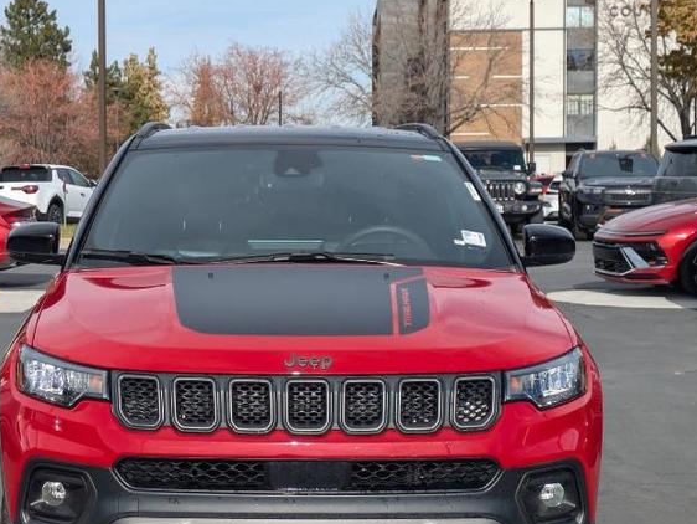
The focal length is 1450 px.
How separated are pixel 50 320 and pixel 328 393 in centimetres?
95

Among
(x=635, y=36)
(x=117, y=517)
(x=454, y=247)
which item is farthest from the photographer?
(x=635, y=36)

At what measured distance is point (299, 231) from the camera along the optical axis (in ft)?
17.4

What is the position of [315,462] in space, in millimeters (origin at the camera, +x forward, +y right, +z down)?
(3869, -88, 534)

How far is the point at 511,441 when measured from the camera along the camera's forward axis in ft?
13.0

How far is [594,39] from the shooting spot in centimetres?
6513

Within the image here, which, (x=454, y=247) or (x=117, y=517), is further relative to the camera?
(x=454, y=247)

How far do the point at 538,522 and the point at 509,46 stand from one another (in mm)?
68435

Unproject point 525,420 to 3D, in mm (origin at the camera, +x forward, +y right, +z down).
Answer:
(4004, 484, 433)

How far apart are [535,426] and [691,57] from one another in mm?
47317

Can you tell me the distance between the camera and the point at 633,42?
217ft

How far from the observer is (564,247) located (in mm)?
6162

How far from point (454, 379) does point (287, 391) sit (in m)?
0.46

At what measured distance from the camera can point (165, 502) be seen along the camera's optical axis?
12.5ft

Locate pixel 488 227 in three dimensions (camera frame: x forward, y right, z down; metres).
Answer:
(5.37, 0.51, -0.13)

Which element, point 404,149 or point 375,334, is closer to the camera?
point 375,334

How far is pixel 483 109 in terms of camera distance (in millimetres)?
67040

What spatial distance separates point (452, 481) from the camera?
3.93 m

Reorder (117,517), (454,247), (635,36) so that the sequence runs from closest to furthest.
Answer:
(117,517) → (454,247) → (635,36)

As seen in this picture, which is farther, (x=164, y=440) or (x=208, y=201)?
(x=208, y=201)

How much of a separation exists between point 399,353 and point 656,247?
42.6 ft

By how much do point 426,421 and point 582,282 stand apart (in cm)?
1515

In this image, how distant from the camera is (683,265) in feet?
54.3
